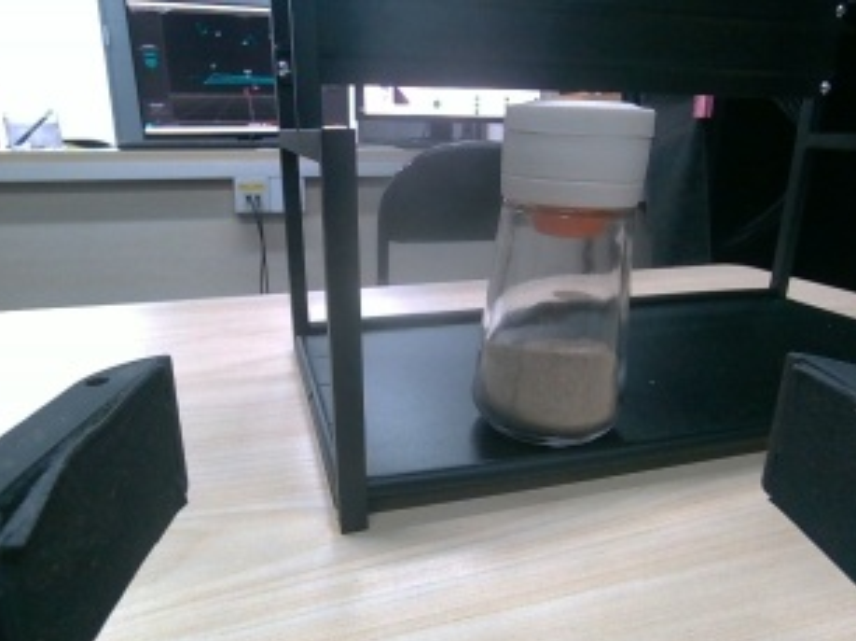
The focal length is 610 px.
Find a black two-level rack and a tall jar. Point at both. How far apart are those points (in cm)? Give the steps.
Black two-level rack: at (412, 449), depth ~ 31.9 cm
Tall jar: at (546, 384), depth ~ 31.2 cm
Difference across the image ~ 7.7 cm
Depth difference = 31.9 - 31.2 = 0.7 cm
Distance = sqrt(difference across the image**2 + depth difference**2) = sqrt(7.7**2 + 0.7**2) = 7.7 cm
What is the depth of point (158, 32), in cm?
167.6
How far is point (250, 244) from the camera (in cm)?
160.4
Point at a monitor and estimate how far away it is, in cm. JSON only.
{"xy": [188, 48], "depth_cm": 171.4}
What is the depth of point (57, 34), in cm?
319.9
